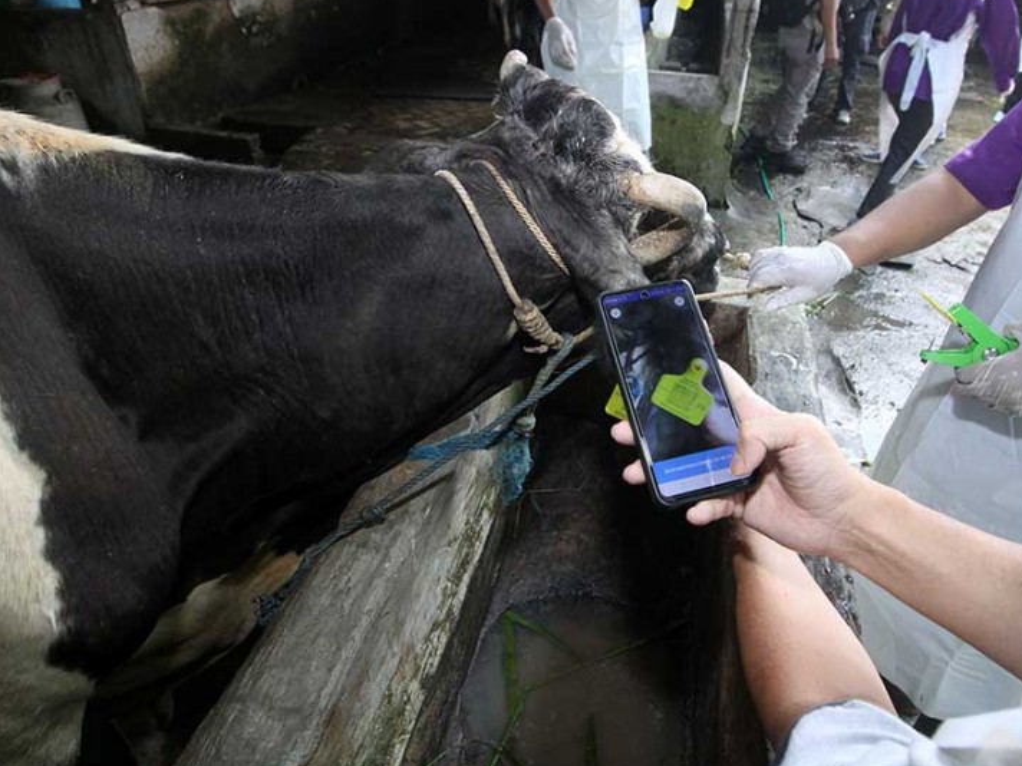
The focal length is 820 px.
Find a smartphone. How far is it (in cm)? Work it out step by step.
Pixel: (673, 390)
Endpoints: (639, 287), (705, 497)
Apparent size = sqrt((705 - 639)^2 + (497 - 287)^2) = 220 px
Physical size: about 17.9 cm
Depth = focal length * physical size / apparent size = 820 * 17.9 / 220 = 66.7 cm
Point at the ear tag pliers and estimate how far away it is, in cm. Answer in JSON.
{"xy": [981, 352], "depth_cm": 82.4}
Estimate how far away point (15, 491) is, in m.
0.606
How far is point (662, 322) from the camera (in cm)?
69.3
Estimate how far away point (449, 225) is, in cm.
75.6
